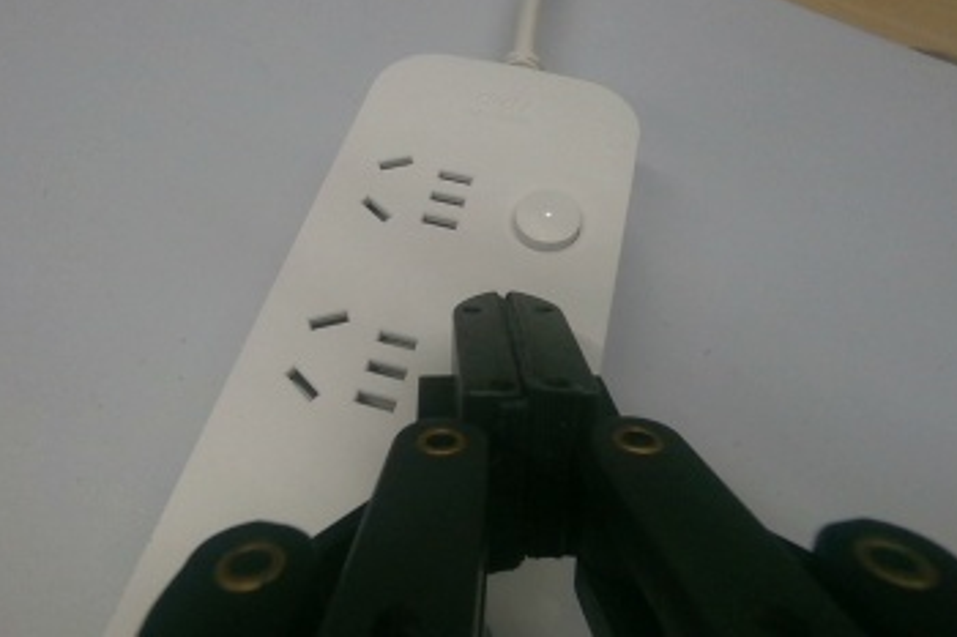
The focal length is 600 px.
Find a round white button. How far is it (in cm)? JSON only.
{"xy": [548, 220], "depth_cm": 12.6}
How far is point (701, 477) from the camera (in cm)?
6.4
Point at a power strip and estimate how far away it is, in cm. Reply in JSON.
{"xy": [406, 280], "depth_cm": 12.0}
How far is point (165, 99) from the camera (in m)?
0.189
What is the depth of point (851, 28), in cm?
20.5
